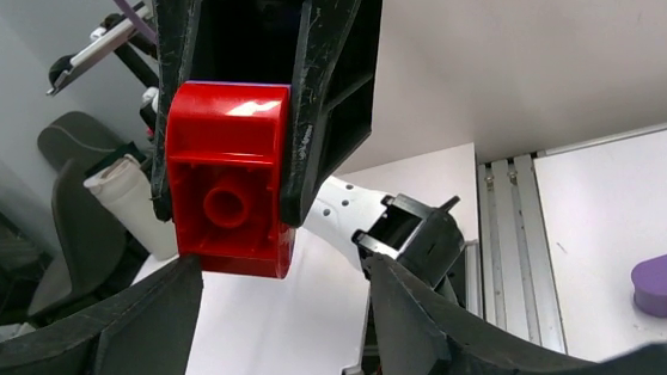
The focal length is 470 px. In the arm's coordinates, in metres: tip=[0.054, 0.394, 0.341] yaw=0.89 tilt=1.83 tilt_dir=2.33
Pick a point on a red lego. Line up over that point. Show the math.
Red lego: pixel (224, 145)
Where the gripper would land: (283, 264)
Error right in the picture: about 0.003 m
Error up in the picture: about 0.004 m
Picture right, in the arm's axes = (cos(yaw), sin(yaw)) = (cos(0.89), sin(0.89)) = (0.629, 0.777)
Picture up, in the arm's axes = (-sin(yaw), cos(yaw)) = (-0.777, 0.629)
Move = error right * picture right + error up * picture up = 0.003 * (0.629, 0.777) + 0.004 * (-0.777, 0.629) = (-0.001, 0.005) m
Target = tip + move = (0.054, 0.394) + (-0.001, 0.005) = (0.053, 0.399) m
Length of the move = sqrt((-0.001)^2 + 0.005^2) = 0.005 m
Lined up to begin with (within 0.02 m)? 0.005 < 0.02, so yes
